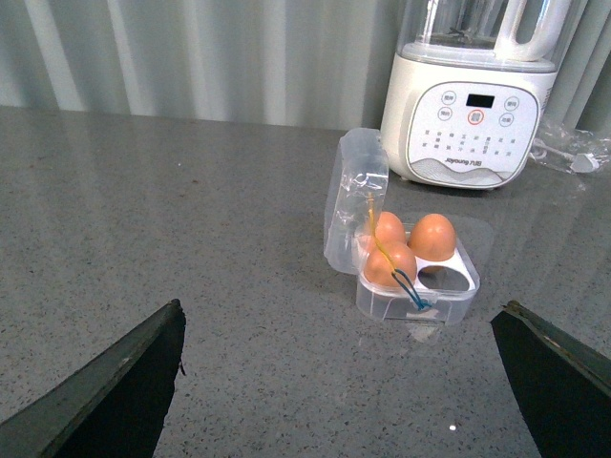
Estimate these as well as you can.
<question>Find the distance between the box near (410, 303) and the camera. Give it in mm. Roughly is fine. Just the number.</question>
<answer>305</answer>
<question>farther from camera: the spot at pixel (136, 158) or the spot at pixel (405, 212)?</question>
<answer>spot at pixel (136, 158)</answer>
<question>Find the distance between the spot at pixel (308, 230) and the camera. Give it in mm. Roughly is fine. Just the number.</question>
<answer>431</answer>
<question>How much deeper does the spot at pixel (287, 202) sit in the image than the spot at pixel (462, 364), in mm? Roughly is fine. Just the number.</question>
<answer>202</answer>
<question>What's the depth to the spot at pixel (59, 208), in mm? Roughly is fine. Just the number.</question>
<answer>443</answer>
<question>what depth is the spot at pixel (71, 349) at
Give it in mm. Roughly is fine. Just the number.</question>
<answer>275</answer>
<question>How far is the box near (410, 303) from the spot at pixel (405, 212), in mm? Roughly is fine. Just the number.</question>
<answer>206</answer>
